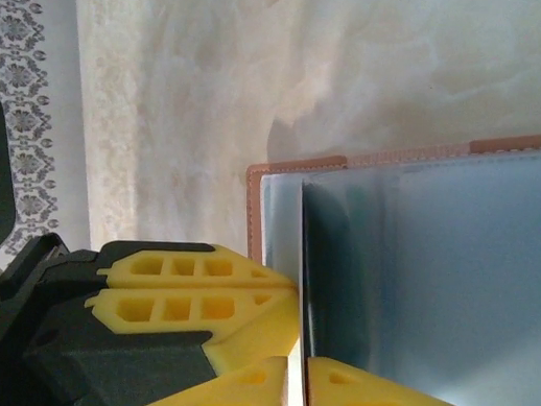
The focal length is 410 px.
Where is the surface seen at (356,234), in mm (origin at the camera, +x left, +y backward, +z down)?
(-26, -123, 10)

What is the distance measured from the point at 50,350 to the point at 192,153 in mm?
153

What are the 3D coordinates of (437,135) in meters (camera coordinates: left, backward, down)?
(-0.042, -0.103, -0.017)

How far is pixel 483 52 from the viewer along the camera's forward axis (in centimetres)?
9.1

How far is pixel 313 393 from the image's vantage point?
7.1 cm

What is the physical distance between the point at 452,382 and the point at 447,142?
0.193ft

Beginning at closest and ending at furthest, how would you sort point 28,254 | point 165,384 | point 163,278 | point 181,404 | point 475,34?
point 181,404
point 475,34
point 165,384
point 163,278
point 28,254

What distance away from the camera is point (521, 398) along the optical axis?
80mm

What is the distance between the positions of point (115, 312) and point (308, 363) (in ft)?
0.206

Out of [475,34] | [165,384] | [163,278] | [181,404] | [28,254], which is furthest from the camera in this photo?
[28,254]

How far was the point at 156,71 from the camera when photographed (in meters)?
0.293

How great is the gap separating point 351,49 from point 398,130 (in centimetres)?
3.2

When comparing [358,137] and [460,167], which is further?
[358,137]

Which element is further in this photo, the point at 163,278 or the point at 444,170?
the point at 163,278

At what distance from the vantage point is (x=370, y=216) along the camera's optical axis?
0.387ft

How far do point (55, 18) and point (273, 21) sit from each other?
548 millimetres

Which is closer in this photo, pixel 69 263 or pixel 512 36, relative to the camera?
pixel 512 36

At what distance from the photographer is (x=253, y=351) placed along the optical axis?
0.389ft

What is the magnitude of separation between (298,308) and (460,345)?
2.15 inches

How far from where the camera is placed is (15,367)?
11.0 cm

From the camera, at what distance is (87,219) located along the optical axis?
0.644 m

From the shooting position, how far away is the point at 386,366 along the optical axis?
0.370ft

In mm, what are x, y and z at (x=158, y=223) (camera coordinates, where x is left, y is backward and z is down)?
(85, -316, 16)
